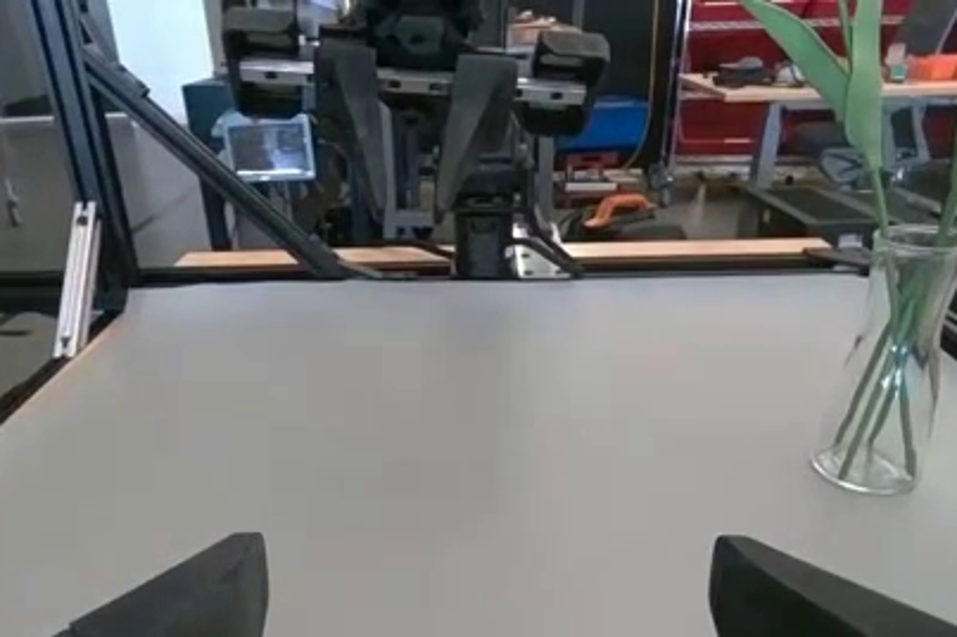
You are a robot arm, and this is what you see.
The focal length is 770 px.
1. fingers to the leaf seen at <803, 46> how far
376 mm.
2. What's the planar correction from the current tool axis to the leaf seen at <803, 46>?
174 mm to the right, 101 mm up.
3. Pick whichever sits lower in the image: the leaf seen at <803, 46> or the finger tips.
The finger tips.
